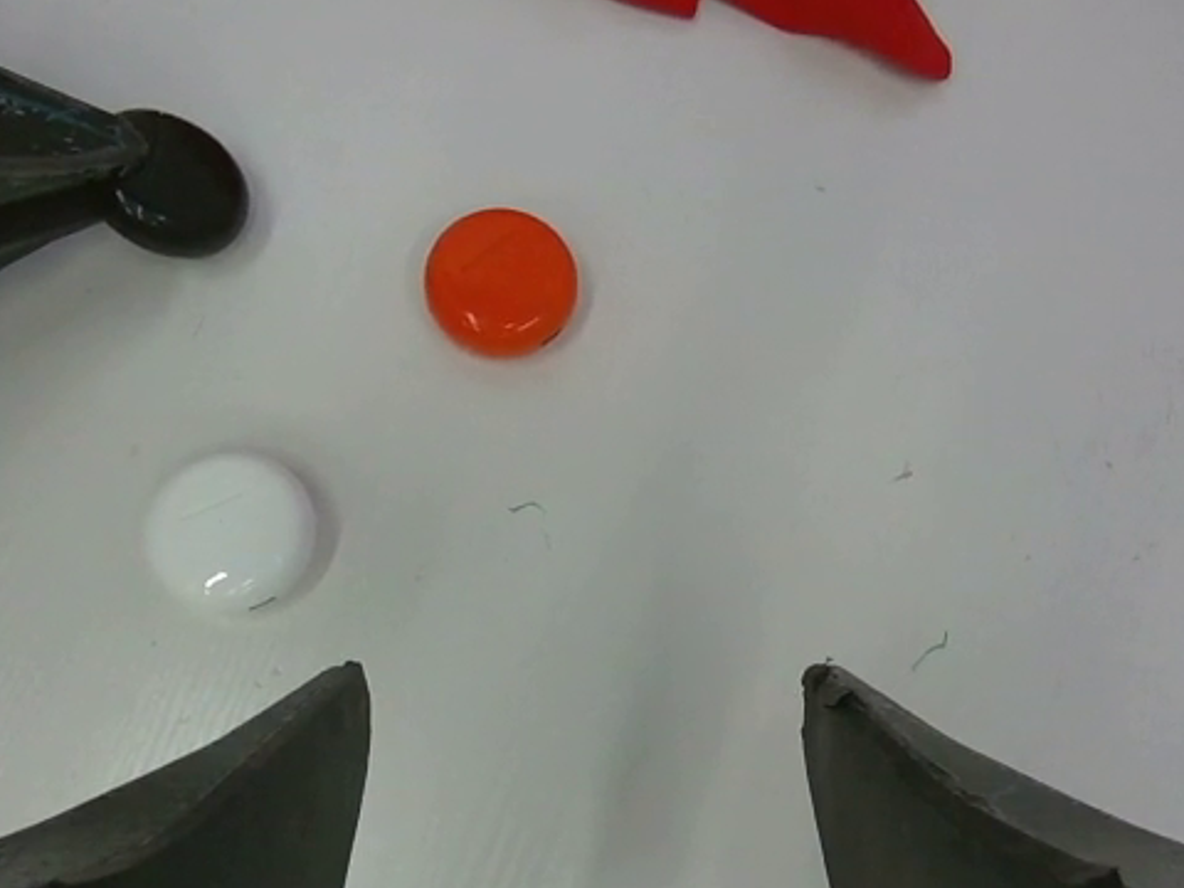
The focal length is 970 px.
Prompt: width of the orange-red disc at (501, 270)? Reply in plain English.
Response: The orange-red disc at (501, 270) is approximately 4.8 cm in width.

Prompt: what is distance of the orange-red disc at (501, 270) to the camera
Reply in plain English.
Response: In camera coordinates, the orange-red disc at (501, 270) has a depth of 30.2 cm.

